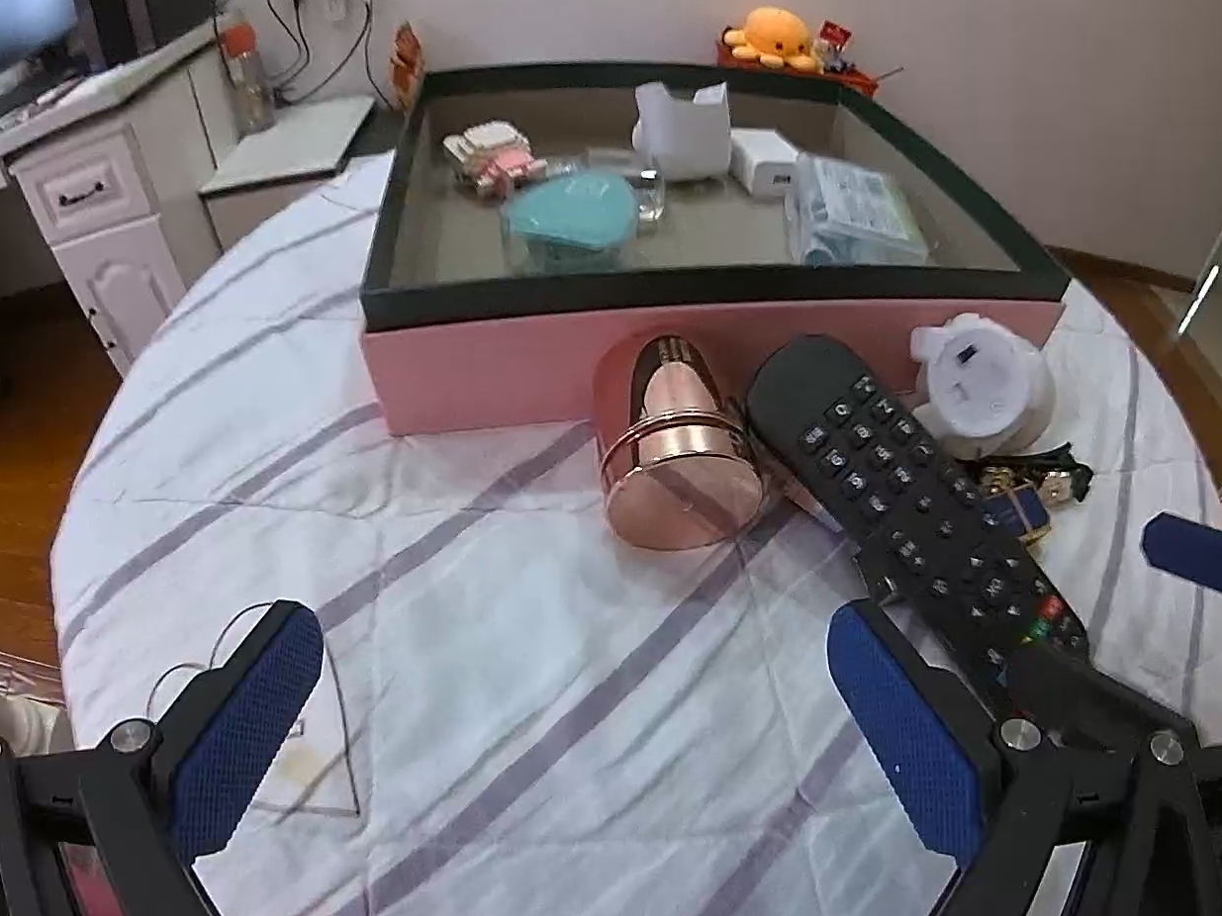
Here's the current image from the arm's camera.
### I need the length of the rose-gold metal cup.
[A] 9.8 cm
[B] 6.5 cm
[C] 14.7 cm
B

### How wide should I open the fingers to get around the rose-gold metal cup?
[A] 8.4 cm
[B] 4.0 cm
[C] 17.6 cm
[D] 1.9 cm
B

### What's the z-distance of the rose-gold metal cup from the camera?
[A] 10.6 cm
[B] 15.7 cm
B

